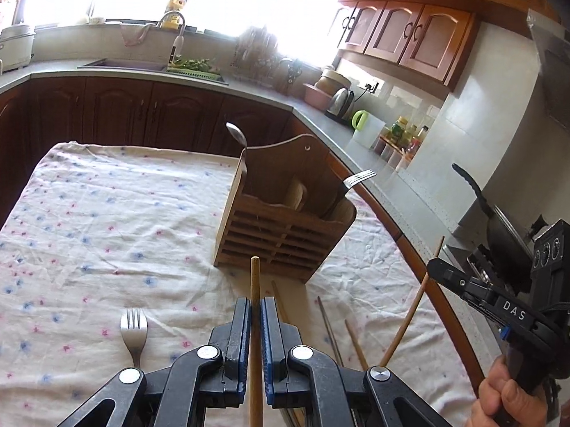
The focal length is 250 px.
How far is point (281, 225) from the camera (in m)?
0.292
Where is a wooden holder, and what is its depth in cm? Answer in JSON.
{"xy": [285, 233], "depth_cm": 30.1}
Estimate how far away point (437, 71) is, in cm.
62.6
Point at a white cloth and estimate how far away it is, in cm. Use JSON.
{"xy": [80, 233], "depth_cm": 28.7}
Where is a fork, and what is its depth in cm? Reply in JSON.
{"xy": [359, 178], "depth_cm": 31.1}
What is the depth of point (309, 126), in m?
1.045
